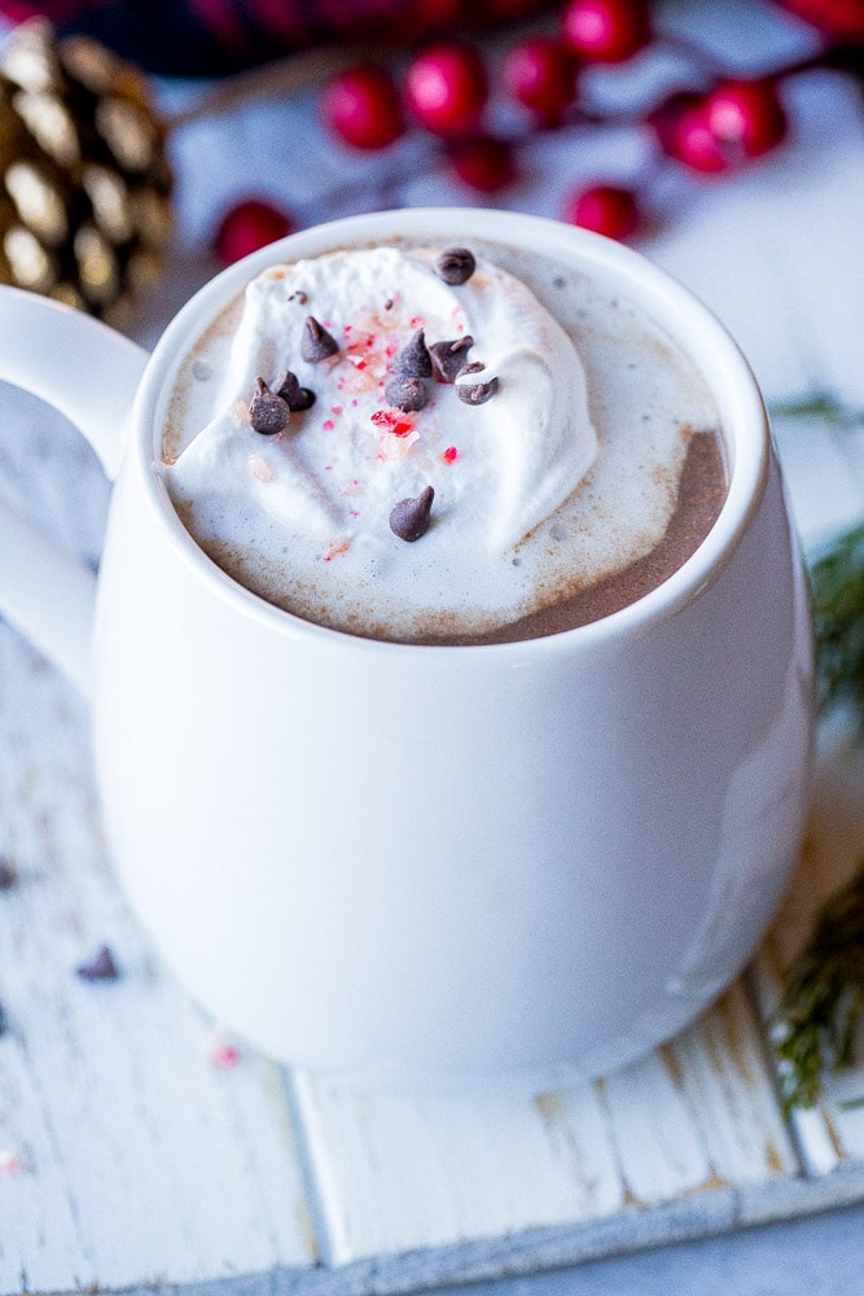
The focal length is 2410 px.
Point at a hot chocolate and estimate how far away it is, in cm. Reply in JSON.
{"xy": [443, 445], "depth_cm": 30.5}
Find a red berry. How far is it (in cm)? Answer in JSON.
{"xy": [447, 90], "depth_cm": 48.0}
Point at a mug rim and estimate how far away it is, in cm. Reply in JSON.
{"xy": [521, 237], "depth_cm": 33.2}
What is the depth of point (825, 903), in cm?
37.6
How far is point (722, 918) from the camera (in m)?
0.328
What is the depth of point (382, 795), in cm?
29.8
